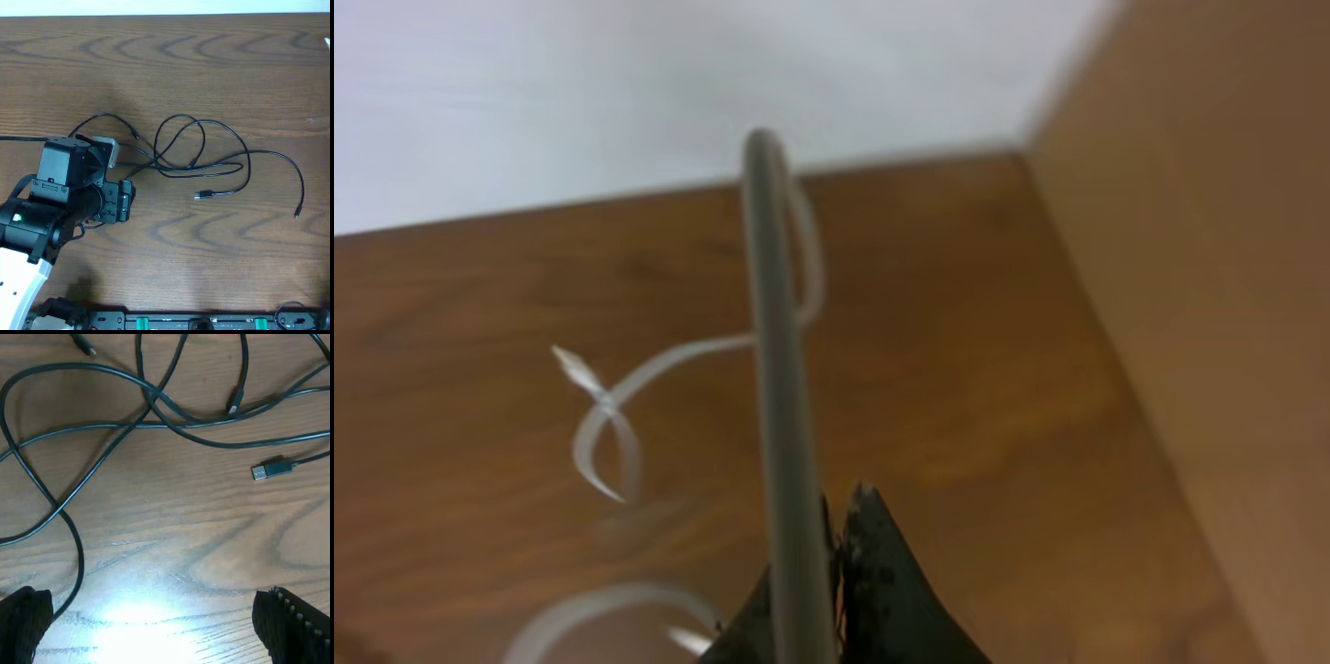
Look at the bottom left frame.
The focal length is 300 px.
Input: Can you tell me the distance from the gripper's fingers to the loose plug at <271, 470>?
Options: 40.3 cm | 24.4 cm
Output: 24.4 cm
